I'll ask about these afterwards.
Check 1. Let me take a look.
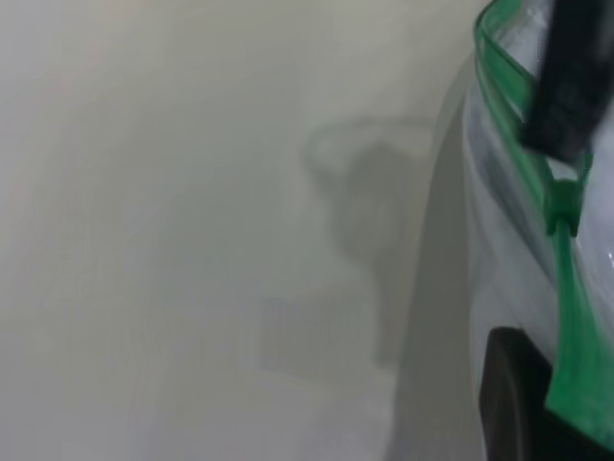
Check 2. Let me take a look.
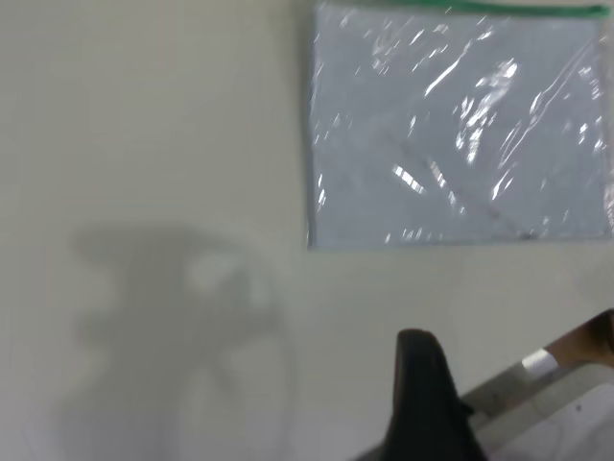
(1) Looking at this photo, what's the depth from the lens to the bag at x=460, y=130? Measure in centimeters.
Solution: Estimated at 56.9 centimeters.
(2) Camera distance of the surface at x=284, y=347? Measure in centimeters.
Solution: Roughly 52.8 centimeters from the viewpoint.
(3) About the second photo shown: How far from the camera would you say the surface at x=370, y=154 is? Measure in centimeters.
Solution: Its depth is about 54.9 centimeters.
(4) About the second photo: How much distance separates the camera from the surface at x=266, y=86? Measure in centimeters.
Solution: I'd estimate 52.8 centimeters.
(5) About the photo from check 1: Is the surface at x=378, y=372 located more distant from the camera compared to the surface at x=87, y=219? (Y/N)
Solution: N
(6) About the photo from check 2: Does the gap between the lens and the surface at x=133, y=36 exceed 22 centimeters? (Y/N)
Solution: Y
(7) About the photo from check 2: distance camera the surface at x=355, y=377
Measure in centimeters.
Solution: I'd say 54.2 centimeters.
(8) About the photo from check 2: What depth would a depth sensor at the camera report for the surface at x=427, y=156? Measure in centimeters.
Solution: It's roughly 56.1 centimeters from the lens.
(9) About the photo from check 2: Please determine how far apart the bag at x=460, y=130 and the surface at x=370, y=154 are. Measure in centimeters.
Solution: I get 9.5 centimeters.
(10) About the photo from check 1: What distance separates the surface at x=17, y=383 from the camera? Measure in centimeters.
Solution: Roughly 24.7 centimeters from the viewpoint.
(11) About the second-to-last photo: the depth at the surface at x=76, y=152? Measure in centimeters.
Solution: It's 29.7 centimeters away.
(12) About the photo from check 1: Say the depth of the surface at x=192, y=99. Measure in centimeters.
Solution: 30.9 centimeters or so.
